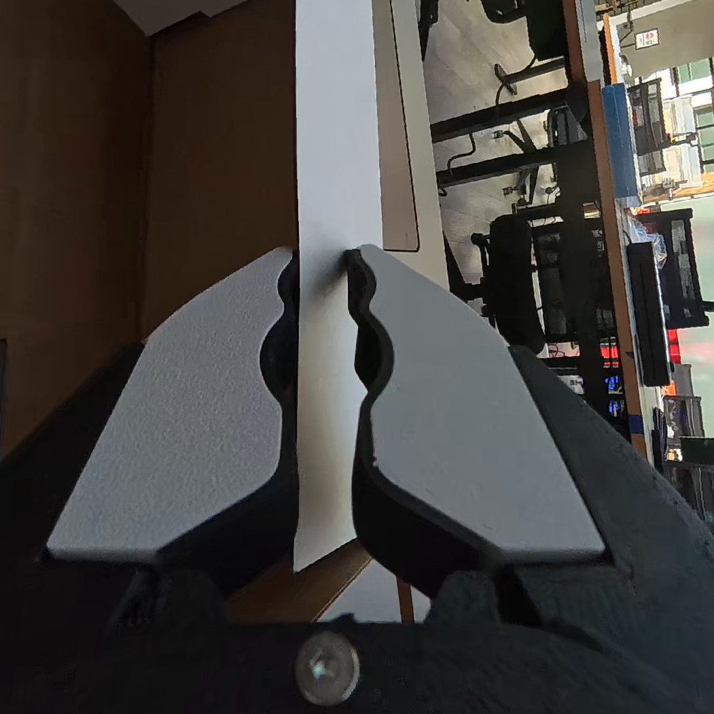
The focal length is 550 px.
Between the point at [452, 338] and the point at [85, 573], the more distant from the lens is the point at [452, 338].
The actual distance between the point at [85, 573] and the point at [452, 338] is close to 0.06 meters.
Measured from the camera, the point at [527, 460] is 0.08 meters away.
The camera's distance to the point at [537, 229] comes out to 2.23 meters.
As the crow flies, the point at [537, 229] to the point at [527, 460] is 2.34 meters.
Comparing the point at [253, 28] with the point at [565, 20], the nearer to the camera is the point at [253, 28].
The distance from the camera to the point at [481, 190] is 3.27 meters.
